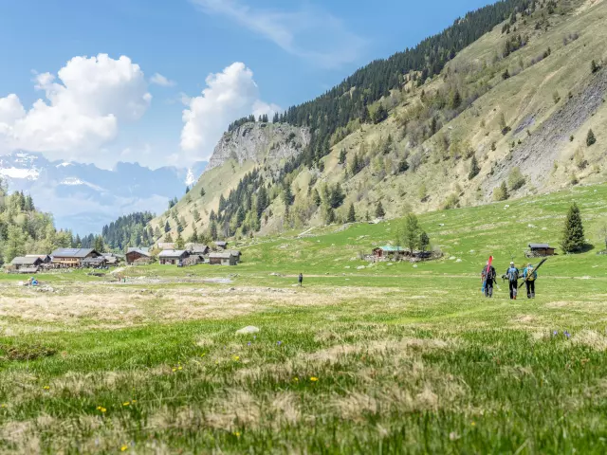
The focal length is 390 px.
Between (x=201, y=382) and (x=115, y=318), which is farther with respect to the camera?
(x=115, y=318)

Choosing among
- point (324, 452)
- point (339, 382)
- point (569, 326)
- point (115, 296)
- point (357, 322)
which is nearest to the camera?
point (324, 452)

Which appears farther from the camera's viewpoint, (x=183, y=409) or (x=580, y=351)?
(x=580, y=351)

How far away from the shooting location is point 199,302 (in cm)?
3403

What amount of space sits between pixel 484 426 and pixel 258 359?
531cm

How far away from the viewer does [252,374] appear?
21.8ft

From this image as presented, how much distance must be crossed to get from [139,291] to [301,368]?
49859 millimetres

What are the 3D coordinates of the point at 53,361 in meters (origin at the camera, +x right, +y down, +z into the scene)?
(-6.99, 3.75, 10.95)

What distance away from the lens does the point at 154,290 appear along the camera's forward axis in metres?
56.8

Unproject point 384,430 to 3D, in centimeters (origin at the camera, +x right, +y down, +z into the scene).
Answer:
(74, 186, 358)

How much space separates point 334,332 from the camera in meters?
12.3

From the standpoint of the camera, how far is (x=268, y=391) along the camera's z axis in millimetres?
5410

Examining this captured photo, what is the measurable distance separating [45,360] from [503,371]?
1208 cm

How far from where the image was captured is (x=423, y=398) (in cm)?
459

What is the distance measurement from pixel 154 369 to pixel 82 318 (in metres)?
19.6

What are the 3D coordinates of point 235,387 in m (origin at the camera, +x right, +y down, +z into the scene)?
(-1.02, 2.40, 5.89)

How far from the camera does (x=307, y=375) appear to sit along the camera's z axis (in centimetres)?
634

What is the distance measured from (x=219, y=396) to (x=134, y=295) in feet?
139

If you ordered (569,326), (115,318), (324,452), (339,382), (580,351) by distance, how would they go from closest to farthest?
(324,452)
(339,382)
(580,351)
(569,326)
(115,318)

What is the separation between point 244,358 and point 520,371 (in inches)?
209

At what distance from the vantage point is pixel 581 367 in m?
5.95

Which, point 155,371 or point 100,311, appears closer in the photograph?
point 155,371

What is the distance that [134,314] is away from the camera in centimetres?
2634
